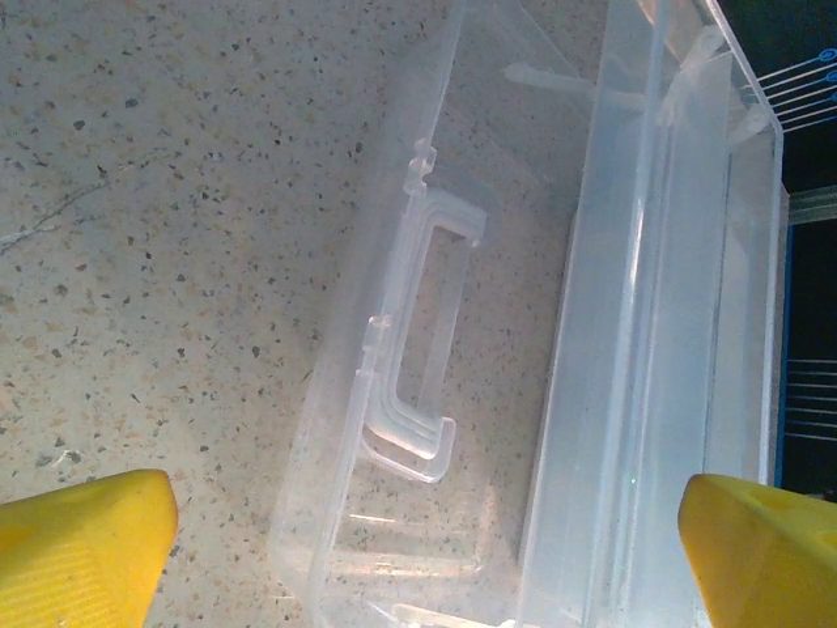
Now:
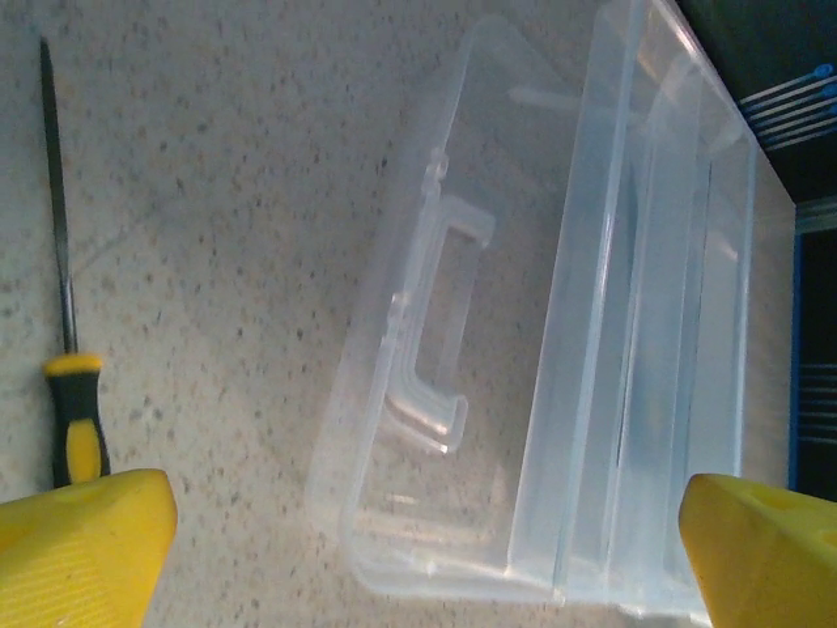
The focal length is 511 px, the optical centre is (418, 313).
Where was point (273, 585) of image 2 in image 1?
out of view
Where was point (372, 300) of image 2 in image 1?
[343, 308]
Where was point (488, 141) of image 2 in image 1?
[478, 124]
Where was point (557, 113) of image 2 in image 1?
[554, 93]
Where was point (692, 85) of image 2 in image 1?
[719, 66]
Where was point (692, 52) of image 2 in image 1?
[722, 28]
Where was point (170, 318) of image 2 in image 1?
[90, 338]
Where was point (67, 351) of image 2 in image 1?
out of view
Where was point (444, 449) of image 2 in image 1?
[427, 476]
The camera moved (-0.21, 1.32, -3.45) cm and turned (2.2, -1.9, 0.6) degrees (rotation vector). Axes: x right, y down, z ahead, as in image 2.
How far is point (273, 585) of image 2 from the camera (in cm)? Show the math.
Match in image 1: out of view, so can't triangulate
Depth by eye ≈ 21.5 cm
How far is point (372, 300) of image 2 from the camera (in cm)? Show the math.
Match in image 1: (343, 308)
Lens distortion: small
Corrected for the turn = (343, 308) rotated by (-2.2, 1.9, -0.6) degrees = (360, 328)
Disparity in y = 328 − 300 = 28 px
Pixels from centre = 328 − 313 = 15 px
Depth = (focal length × move down − pixels from centre × move ahead) ÷ disparity = (511 × 1.32 − 15 × (-3.45)) ÷ 28 = (674.52 − (-51.75)) ÷ 28 = 726.27 ÷ 28 = 25.9 cm
